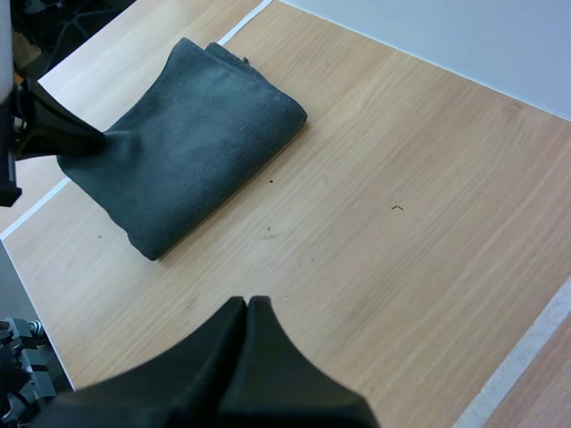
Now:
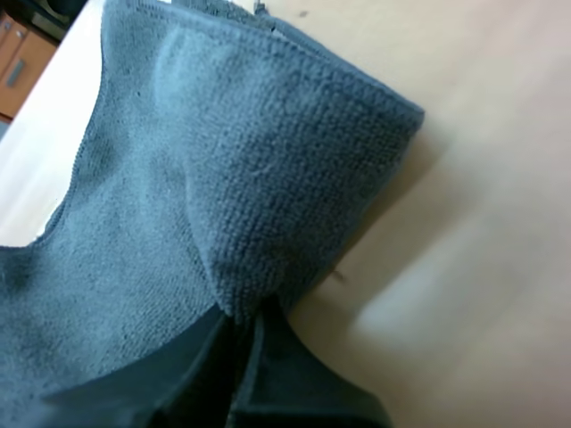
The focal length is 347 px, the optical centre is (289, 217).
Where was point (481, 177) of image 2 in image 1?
[333, 157]
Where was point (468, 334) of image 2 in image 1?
[325, 201]
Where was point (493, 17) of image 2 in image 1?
[341, 108]
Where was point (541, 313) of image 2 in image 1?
[345, 193]
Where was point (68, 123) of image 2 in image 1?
[94, 112]
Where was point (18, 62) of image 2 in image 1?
out of view
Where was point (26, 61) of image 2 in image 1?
out of view
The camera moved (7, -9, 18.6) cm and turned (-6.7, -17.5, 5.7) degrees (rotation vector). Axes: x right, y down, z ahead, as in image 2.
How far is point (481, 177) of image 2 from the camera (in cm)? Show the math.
In image 1: (333, 157)
Lens distortion: small
With the camera's turn undone = (333, 157) rotated by (6.7, 17.5, -5.7) degrees = (442, 96)
Shift in y = 96 - 177 = -81 px
Pixels from centre = 96 - 217 = -121 px
Depth = (focal length × move down - pixels from centre × move ahead) / shift = (347 × (-9) - (-121) × 18.6) / (-81) = (-3123 - (-2250.6)) / (-81) = -872.4 / (-81) = 10.8 cm
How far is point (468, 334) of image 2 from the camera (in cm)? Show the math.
In image 1: (325, 201)
Lens distortion: small
With the camera's turn undone = (325, 201) rotated by (6.7, 17.5, -5.7) degrees = (436, 147)
Shift in y = 147 - 334 = -187 px
Pixels from centre = 147 - 217 = -70 px
Depth = (focal length × move down - pixels from centre × move ahead) / shift = (347 × (-9) - (-70) × 18.6) / (-187) = (-3123 - (-1302)) / (-187) = -1821 / (-187) = 9.7 cm
